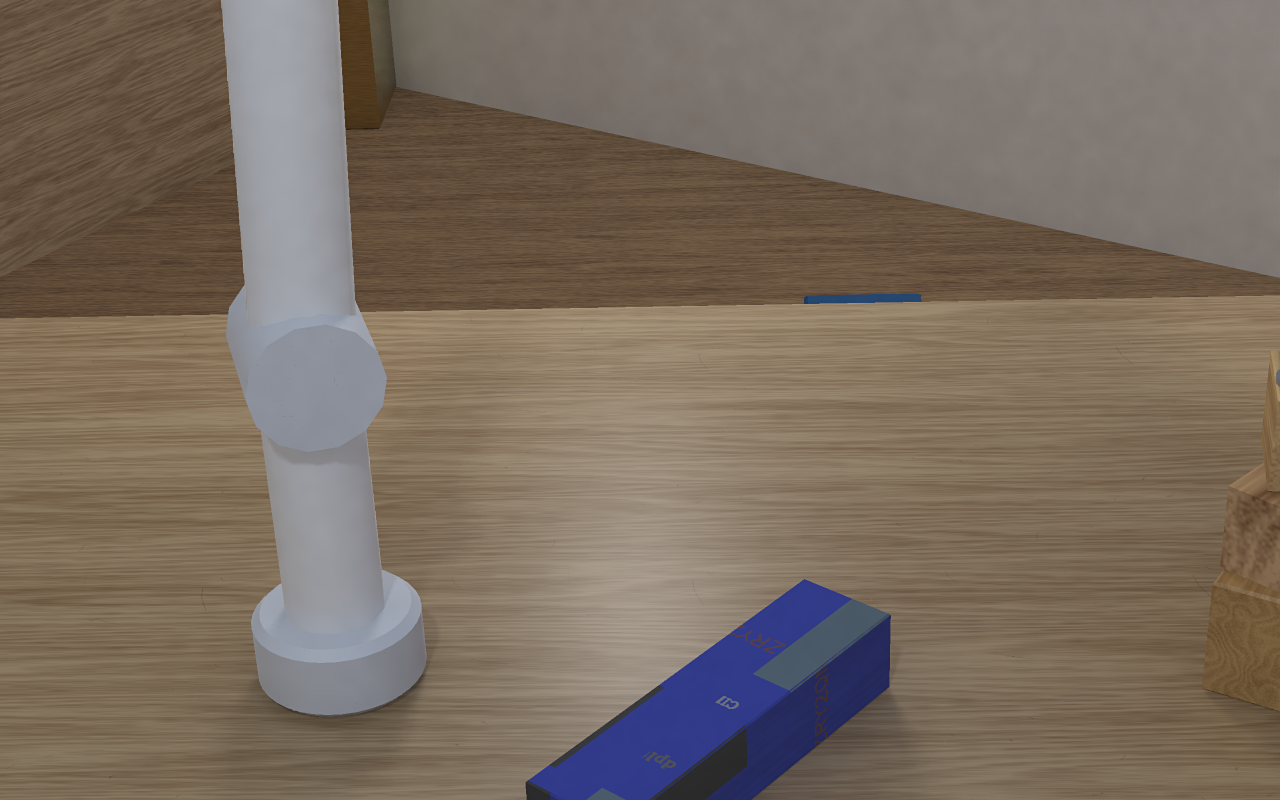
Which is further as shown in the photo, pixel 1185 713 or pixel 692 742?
pixel 1185 713

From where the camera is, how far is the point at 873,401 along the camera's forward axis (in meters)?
1.18

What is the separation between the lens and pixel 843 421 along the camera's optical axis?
3.808 ft

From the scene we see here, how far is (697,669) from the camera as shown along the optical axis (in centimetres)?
90.3

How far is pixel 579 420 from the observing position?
117.2 cm

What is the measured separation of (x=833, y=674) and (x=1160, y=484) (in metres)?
0.26

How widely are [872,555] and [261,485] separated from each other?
0.31m

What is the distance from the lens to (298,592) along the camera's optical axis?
0.94 meters

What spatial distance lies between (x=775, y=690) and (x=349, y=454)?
7.83 inches

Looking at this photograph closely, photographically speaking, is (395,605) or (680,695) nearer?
(680,695)

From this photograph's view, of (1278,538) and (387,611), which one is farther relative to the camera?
(387,611)

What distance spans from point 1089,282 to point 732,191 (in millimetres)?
675

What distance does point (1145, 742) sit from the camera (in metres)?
0.91

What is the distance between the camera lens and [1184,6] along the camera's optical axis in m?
3.32

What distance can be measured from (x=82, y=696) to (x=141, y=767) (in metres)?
0.06

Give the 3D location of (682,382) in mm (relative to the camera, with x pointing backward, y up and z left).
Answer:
(-1206, 10, -23)

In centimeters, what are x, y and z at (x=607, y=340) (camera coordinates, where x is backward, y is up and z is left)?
(-125.4, 3.4, 1.8)

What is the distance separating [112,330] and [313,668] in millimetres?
424

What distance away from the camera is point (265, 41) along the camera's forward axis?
81.9cm

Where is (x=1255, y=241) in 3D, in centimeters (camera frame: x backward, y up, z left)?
(-341.8, 24.5, -95.1)

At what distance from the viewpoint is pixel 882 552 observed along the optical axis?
1.05 metres
